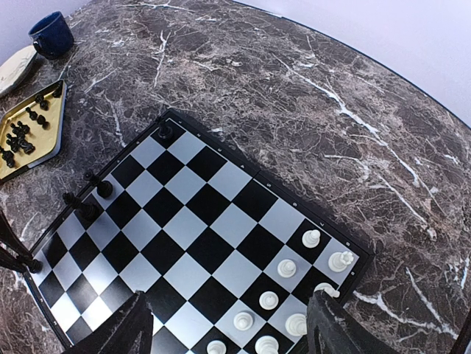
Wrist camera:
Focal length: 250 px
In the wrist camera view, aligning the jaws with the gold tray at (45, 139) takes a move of 29.4 cm to the left and 0.1 cm up.
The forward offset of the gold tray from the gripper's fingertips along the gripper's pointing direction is 25.7 cm.
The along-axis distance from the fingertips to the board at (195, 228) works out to 12.4 cm.
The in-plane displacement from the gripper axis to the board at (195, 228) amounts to 3.2 cm to the left and 5.4 cm down.
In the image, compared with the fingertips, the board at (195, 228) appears higher.
